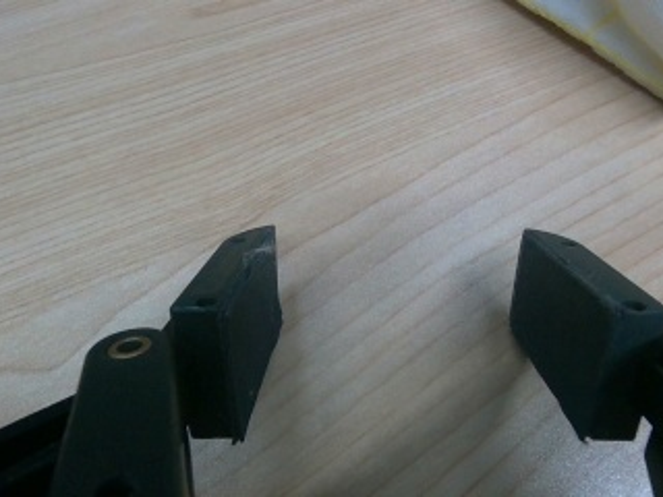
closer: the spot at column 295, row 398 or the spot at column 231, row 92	The spot at column 295, row 398
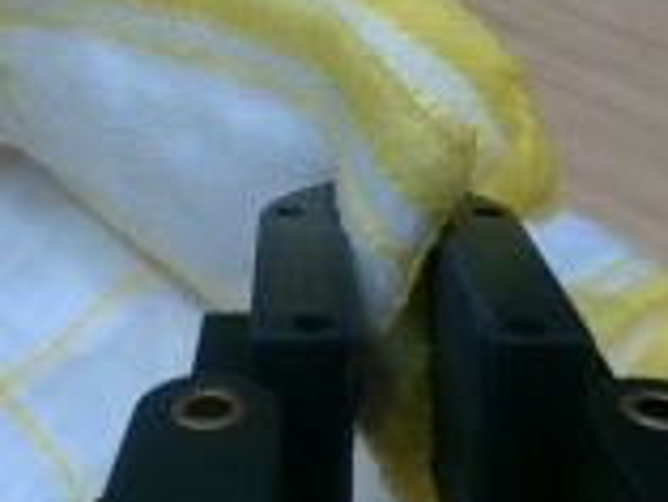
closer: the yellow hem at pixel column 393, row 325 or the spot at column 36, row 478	The yellow hem at pixel column 393, row 325
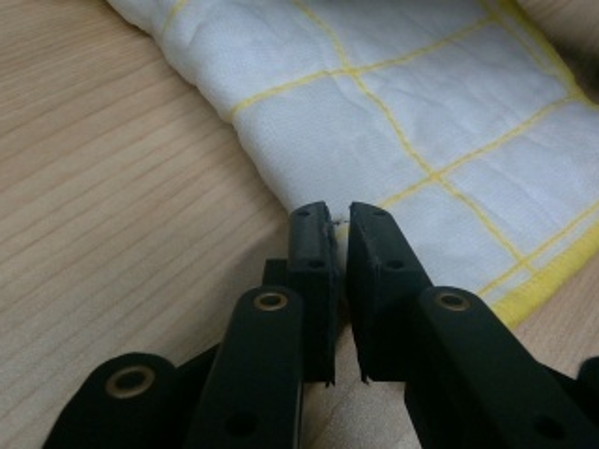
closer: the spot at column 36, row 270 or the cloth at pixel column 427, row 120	The spot at column 36, row 270
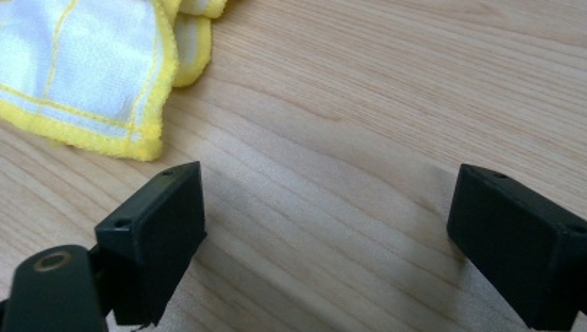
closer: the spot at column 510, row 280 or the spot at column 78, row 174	The spot at column 510, row 280
